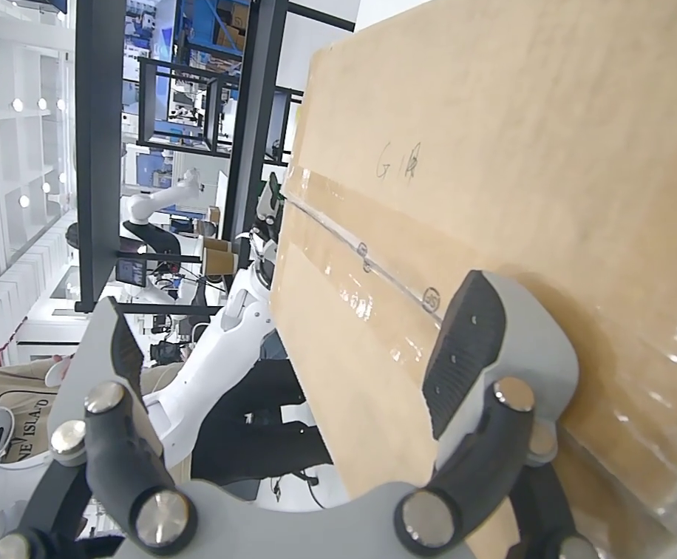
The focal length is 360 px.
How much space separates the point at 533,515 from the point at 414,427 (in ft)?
0.260

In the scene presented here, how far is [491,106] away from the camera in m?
0.113

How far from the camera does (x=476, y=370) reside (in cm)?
8.4

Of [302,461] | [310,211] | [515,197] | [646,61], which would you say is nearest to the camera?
[646,61]

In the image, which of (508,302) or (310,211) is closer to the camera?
(508,302)

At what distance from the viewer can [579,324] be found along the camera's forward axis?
0.090 metres

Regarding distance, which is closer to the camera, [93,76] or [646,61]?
[646,61]

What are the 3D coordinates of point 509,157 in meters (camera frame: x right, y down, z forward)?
(0.051, -0.036, 0.107)

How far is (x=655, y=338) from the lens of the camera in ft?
0.250

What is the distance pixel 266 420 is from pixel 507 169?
43.76 inches

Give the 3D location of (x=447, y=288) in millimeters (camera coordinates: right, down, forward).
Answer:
(39, 4, 132)

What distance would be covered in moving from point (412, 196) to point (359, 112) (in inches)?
3.05

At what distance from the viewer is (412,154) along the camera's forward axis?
15.3 cm

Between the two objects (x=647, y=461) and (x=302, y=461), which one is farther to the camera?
(x=302, y=461)

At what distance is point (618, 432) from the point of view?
82 millimetres

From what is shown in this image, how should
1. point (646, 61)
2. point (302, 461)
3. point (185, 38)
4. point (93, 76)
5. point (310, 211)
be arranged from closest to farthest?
1. point (646, 61)
2. point (310, 211)
3. point (93, 76)
4. point (302, 461)
5. point (185, 38)

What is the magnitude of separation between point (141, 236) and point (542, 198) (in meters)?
1.644

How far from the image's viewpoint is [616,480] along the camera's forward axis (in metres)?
0.083

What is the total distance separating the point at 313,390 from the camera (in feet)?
0.805

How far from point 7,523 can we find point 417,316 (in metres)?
0.586

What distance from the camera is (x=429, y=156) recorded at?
14.3cm

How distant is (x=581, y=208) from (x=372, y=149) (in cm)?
11.7

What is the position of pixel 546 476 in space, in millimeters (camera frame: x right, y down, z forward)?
(44, 42, 80)
